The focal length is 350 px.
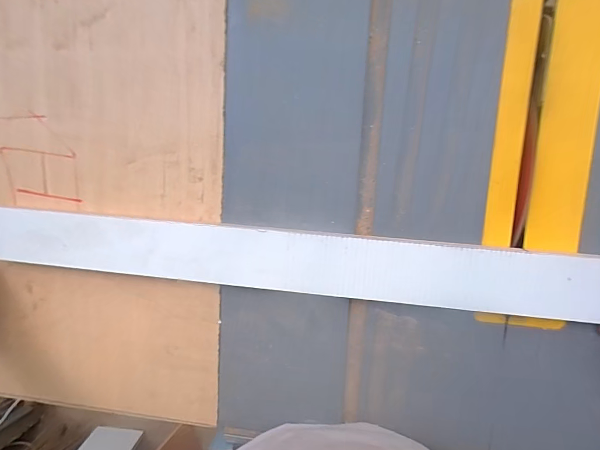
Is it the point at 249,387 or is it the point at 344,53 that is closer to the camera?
the point at 344,53

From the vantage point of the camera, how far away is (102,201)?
440mm

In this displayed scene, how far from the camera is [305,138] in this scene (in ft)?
1.270

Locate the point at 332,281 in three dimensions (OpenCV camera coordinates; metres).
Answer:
(0.036, 0.061, 0.378)

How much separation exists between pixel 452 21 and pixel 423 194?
176 mm

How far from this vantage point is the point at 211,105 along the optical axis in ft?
1.301

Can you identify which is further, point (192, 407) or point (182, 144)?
point (192, 407)

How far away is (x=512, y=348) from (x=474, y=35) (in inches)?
13.05

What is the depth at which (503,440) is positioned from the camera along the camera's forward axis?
0.384m

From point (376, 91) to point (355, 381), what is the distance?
33.3 cm

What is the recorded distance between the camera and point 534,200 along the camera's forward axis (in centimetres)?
34.3

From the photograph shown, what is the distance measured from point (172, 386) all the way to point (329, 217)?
0.971ft

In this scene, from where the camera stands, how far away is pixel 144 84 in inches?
16.08

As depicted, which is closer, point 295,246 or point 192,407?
point 295,246

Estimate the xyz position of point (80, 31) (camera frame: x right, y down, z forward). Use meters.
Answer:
(-0.244, -0.217, 0.410)

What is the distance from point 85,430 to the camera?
1450 millimetres

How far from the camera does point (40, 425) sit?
142.0 cm

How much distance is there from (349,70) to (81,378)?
514 mm

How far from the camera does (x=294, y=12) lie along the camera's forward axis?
36.6cm

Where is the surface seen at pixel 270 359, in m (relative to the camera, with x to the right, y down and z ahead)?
(-0.034, 0.161, 0.425)

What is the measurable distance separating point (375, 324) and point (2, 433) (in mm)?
1639
